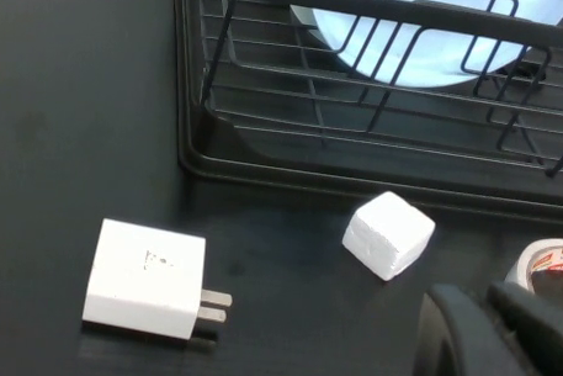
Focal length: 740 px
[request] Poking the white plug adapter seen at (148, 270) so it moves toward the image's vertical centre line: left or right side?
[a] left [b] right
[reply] [a] left
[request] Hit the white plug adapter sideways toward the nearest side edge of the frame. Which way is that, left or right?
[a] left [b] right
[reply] [a] left
